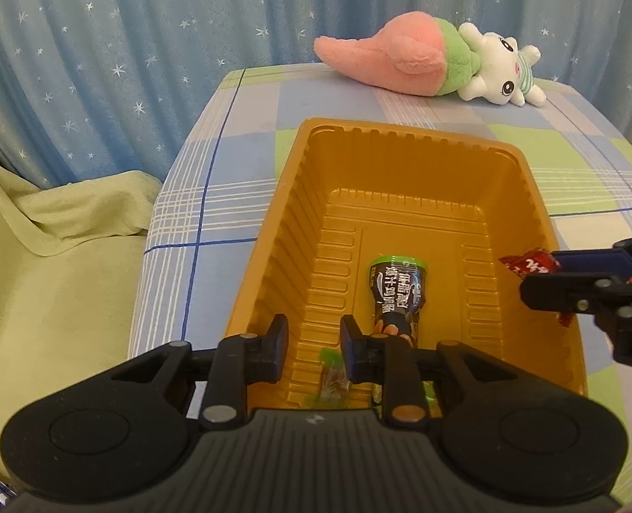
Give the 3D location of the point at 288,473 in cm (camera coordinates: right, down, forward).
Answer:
(-0.5, 3.7, 4.6)

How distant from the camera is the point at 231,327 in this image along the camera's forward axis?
16.9cm

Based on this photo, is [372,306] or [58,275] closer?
[372,306]

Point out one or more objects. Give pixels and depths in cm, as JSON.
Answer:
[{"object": "green blanket", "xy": [47, 251], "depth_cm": 73.0}, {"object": "starry blue curtain", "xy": [129, 57], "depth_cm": 51.6}, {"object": "orange plastic tray", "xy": [531, 188], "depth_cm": 22.2}, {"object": "red snack packet", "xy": [528, 266], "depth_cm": 14.0}]

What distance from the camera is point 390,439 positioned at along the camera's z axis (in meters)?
0.054

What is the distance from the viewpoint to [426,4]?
1.435 feet

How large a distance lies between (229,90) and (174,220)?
1.011 ft

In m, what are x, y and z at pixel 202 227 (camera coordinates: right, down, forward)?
(-0.111, -0.028, 0.300)

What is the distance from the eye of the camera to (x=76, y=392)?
0.056 metres

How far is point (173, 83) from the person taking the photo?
610 millimetres

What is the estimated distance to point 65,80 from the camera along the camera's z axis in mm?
547

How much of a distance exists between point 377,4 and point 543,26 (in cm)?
39.6

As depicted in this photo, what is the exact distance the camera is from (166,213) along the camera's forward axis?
0.313 m

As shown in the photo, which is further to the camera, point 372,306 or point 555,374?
point 372,306

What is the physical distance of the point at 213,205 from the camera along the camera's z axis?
12.40 inches

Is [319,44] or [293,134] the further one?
[319,44]

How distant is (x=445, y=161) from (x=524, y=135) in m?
0.226

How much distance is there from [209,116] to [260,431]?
474 mm
